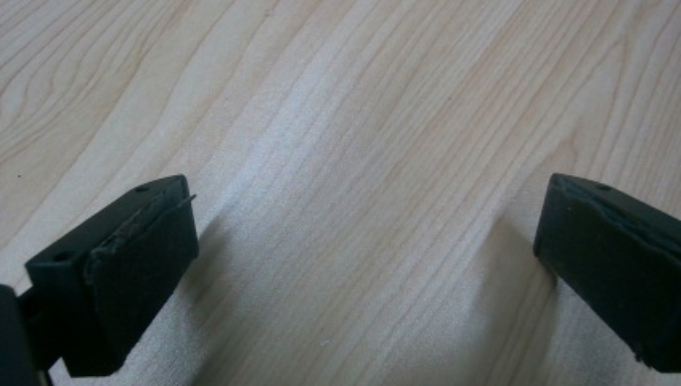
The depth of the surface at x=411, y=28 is 5.0 inches.
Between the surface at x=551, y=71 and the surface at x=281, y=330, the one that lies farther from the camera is the surface at x=551, y=71.
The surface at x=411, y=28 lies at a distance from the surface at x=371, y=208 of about 2.9 inches.
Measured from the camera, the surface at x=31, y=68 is 4.7 inches away.
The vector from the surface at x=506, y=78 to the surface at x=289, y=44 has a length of 3.0 inches.
